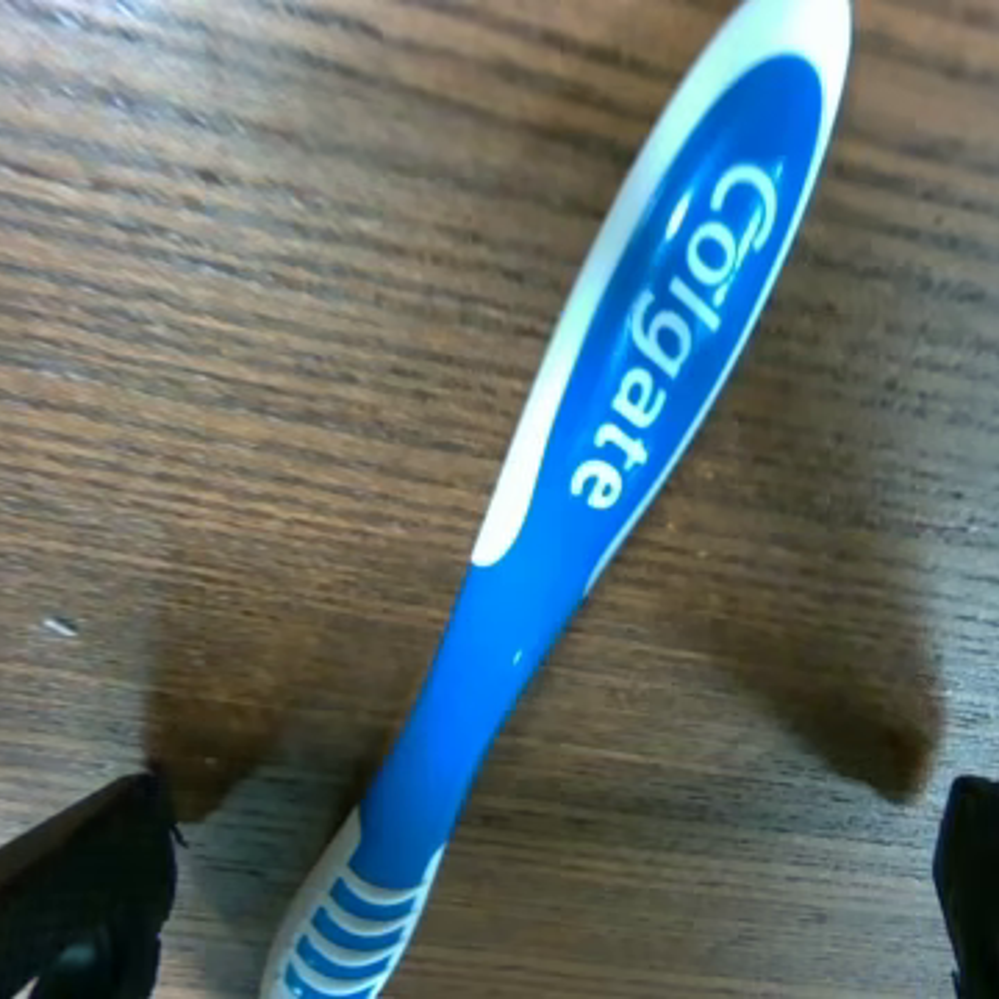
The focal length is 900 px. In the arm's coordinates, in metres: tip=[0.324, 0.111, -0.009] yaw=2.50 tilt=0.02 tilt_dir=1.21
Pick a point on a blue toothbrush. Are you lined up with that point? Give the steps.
Blue toothbrush: pixel (686, 253)
Spot straight below the gripper: (553, 793)
Offset right in the picture ≈ 0.010 m
Offset up in the picture ≈ 0.061 m
Picture right, in the arm's axes = (cos(yaw), sin(yaw)) = (cos(2.50), sin(2.50)) = (-0.801, 0.598)
Picture up, in the arm's axes = (-sin(yaw), cos(yaw)) = (-0.598, -0.801)
Move = offset right × picture right + offset up × picture up = 0.010 × (-0.801, 0.598) + 0.061 × (-0.598, -0.801) = (-0.044, -0.043) m
New position = tip + move = (0.324, 0.111) + (-0.044, -0.043) = (0.280, 0.068) m
Length of the move = √((-0.044)² + (-0.043)²) = 0.062 m
Lined up (within 0.02 m)? 0.062 ≥ 0.02, so no
